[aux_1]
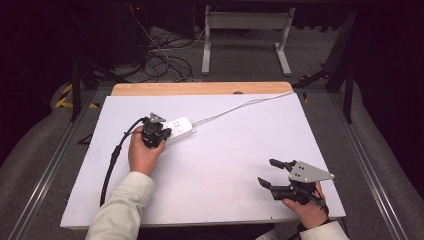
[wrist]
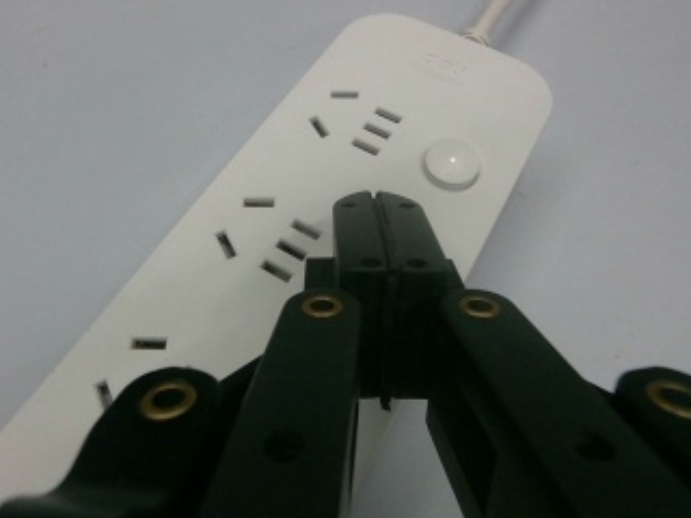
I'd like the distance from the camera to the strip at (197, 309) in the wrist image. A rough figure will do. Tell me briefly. About 112 mm from the camera.
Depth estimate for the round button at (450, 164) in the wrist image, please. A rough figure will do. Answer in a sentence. It's roughly 127 mm from the lens.
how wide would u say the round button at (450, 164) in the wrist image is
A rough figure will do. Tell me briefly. Best guess: 15 mm.
